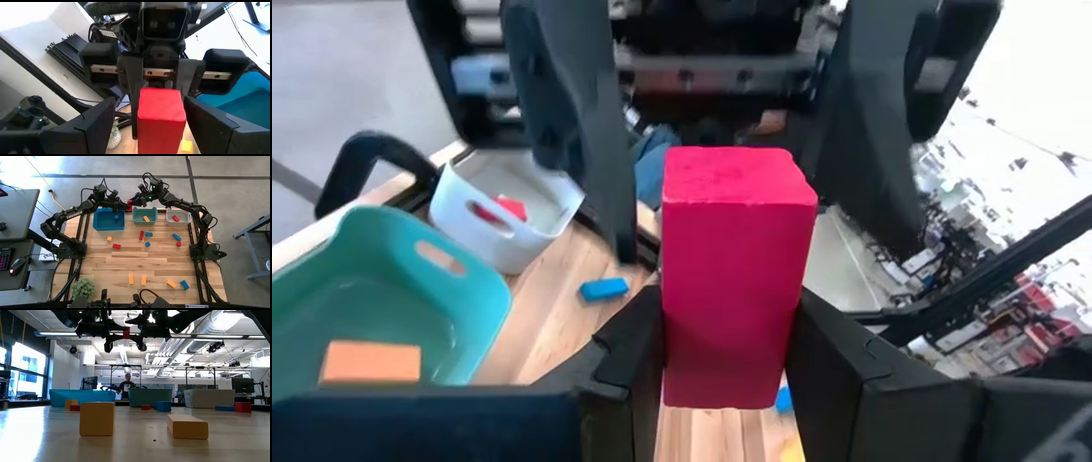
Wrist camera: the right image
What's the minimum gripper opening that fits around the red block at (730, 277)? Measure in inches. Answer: 1.1 in
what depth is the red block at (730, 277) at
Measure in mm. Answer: 85 mm
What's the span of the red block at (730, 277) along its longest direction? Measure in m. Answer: 0.065 m
